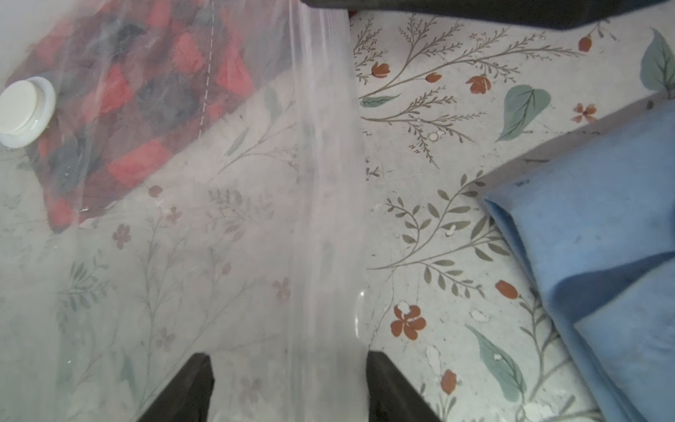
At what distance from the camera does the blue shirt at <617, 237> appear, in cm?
14.2 centimetres
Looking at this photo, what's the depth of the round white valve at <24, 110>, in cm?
18.9 centimetres
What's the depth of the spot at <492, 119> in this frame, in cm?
16.3 centimetres
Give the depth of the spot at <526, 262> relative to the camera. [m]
0.145 metres
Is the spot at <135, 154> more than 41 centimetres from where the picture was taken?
no
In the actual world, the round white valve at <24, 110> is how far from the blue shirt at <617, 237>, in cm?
38.3 centimetres
